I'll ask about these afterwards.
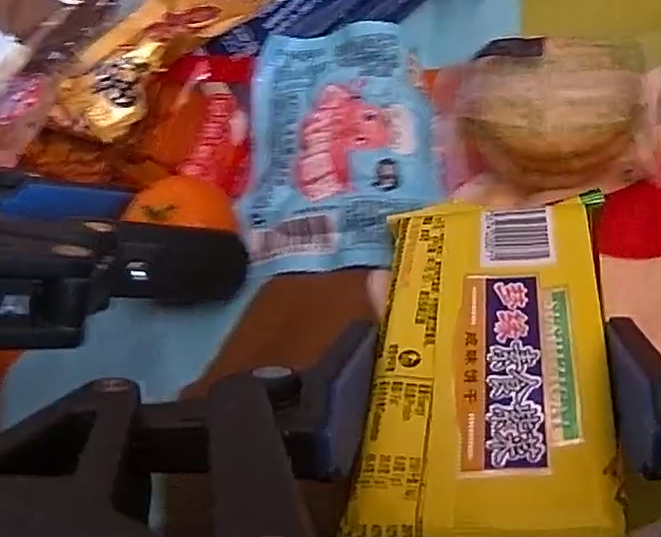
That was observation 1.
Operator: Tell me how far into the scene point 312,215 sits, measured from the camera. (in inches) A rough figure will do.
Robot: about 8 inches
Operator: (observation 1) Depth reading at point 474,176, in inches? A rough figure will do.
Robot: about 8 inches
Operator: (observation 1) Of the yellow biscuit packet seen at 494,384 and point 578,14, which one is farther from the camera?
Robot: point 578,14
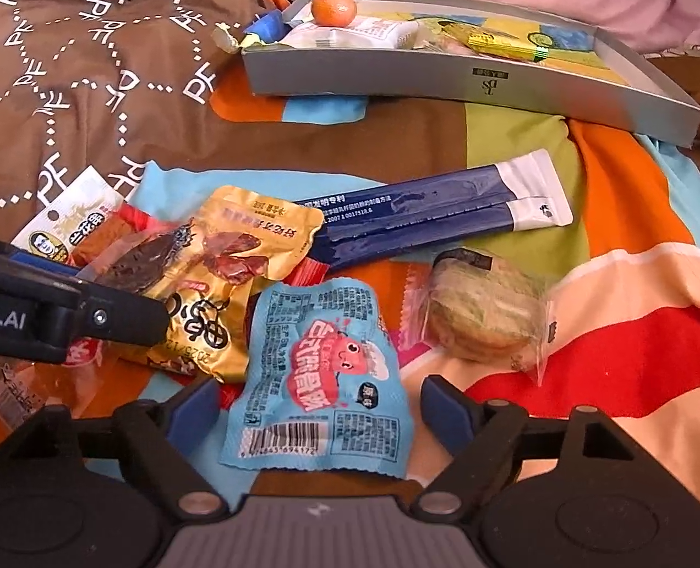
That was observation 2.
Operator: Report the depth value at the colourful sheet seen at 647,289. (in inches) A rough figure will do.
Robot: about 7 inches
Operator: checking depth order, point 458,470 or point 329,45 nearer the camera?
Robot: point 458,470
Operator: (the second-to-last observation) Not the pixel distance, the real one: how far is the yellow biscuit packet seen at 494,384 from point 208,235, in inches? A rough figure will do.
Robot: about 4 inches
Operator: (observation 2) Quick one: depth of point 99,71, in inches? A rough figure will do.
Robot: about 9 inches
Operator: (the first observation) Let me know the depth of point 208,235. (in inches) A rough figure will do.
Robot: about 7 inches
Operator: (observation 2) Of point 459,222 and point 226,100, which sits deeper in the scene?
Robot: point 226,100
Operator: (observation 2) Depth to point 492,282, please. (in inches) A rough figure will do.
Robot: about 7 inches
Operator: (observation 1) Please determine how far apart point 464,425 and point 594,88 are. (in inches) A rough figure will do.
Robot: about 5 inches
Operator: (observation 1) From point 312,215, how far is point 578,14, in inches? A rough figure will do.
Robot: about 4 inches
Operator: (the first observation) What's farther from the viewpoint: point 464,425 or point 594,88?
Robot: point 594,88
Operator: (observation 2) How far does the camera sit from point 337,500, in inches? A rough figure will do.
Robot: about 2 inches
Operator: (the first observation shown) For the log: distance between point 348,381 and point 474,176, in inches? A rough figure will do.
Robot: about 5 inches
